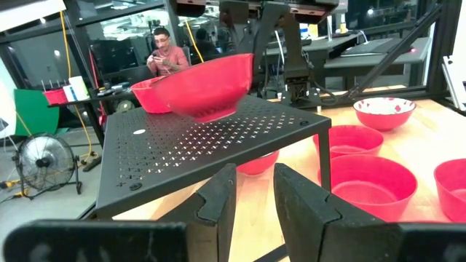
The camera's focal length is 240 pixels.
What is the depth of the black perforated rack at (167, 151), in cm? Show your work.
Actual size ≈ 24.0 cm
Edge pixels: (101, 165), (326, 134)
Size in pixels = √((326 - 101)² + (165 - 134)²) = 227 px
Distance = focal length · actual size / size in pixels = 240 · 24.0 / 227 = 25.4 cm
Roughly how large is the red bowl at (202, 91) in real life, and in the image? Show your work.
Actual size ≈ 9.3 cm
Edge pixels: (168, 105), (251, 77)
Size in pixels = √((251 - 168)² + (105 - 77)²) = 88 px
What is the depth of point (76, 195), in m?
1.777
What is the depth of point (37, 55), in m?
2.430
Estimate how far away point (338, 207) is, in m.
0.065
